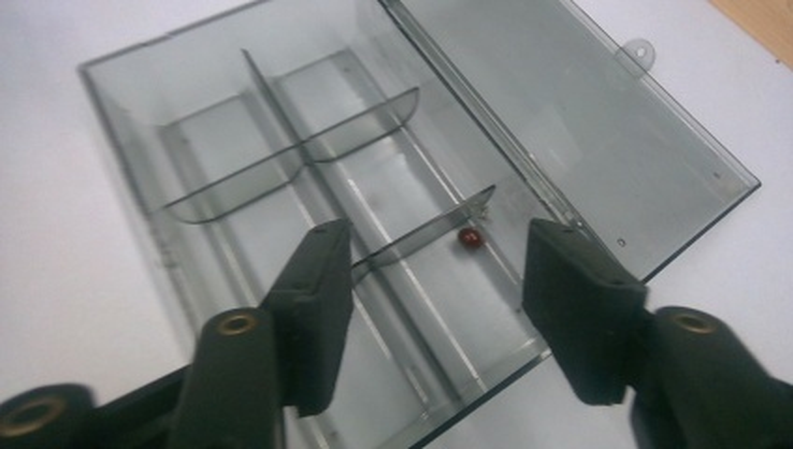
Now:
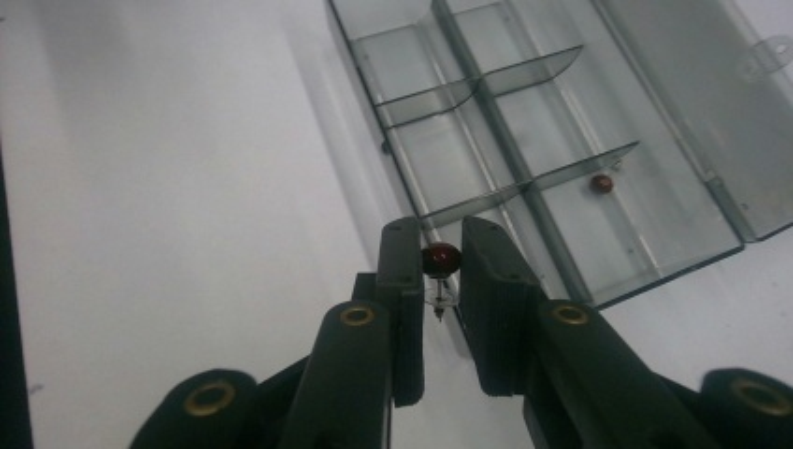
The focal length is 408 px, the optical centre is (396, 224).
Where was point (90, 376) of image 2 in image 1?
out of view
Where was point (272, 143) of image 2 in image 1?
[73, 264]
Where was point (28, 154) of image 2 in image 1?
out of view
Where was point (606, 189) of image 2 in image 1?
[476, 244]
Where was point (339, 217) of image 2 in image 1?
[159, 342]
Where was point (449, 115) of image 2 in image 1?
[287, 189]
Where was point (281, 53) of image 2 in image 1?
[86, 154]
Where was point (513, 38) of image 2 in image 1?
[354, 89]
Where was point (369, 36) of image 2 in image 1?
[187, 117]
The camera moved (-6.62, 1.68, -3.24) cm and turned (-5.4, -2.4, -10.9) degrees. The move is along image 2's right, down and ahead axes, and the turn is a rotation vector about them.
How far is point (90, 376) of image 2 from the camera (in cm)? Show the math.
Match in image 1: out of view, so can't triangulate
Depth ≈ 17.3 cm
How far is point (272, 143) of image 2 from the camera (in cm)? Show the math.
Match in image 1: (73, 264)
Lens distortion: small
With the camera's turn undone = (73, 264) rotated by (5.4, 2.4, 10.9) degrees = (101, 167)
Shift in x = 101 − 272 = -171 px
Pixels from centre = 101 − 396 = -295 px
Depth = (focal length × move right − pixels from centre × move ahead) ÷ shift = (408 × (-6.62) − (-295) × (-3.24)) ÷ (-171) = (-2700.96 − 955.8) ÷ (-171) = -3656.76 ÷ (-171) = 21.4 cm
